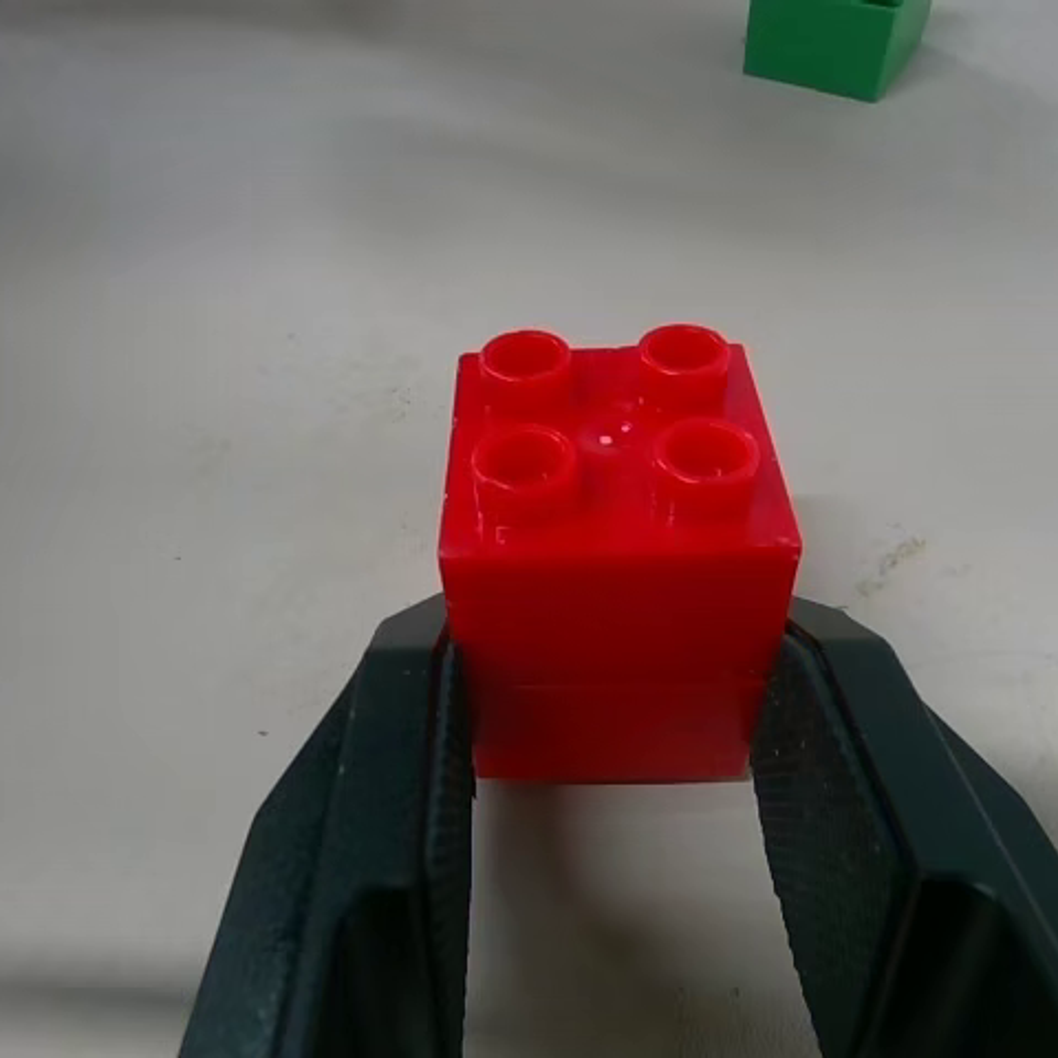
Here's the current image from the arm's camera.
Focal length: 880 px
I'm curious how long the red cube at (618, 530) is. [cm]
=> close to 4.5 cm
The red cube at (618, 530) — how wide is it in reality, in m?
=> Approximately 0.029 m.
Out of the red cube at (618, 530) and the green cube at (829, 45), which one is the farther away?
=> Looks like the green cube.
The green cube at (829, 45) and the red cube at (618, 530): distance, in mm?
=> About 152 mm.
